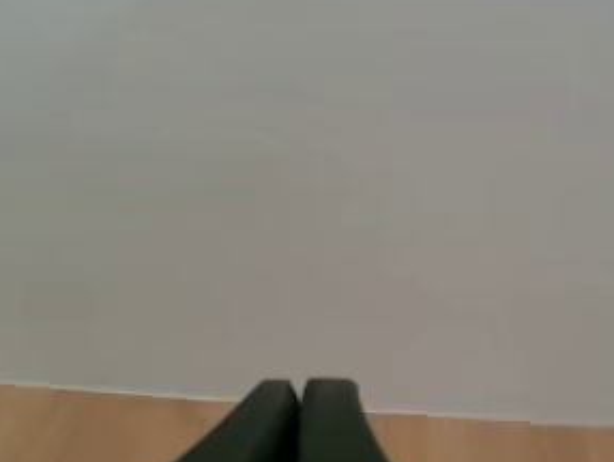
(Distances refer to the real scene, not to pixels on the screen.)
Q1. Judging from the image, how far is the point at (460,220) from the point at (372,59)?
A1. 3.6 inches

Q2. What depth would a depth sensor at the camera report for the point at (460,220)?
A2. 16.0 inches

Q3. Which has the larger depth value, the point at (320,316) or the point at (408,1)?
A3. the point at (320,316)

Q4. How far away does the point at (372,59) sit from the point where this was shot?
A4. 14.9 inches

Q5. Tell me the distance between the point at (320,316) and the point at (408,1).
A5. 6.6 inches

